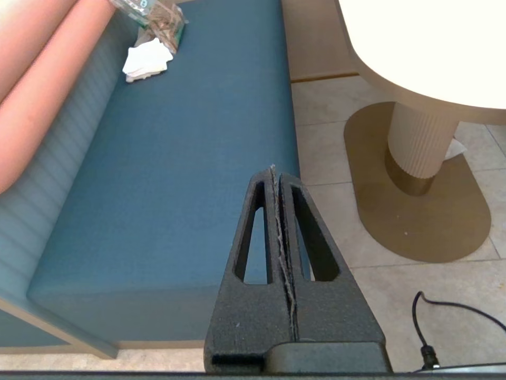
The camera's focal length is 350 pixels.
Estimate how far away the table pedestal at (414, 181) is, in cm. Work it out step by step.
Physical span ≈ 41.1 cm
Endpoints: (357, 202), (466, 163)
Span in pixels = √((466 − 357)² + (202 − 163)²) = 116 px
Distance = focal length × physical span ÷ span in pixels = 350 × 41.1 ÷ 116 = 124.0 cm
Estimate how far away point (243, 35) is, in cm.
105.4
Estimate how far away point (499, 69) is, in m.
0.366
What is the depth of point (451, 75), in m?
0.372
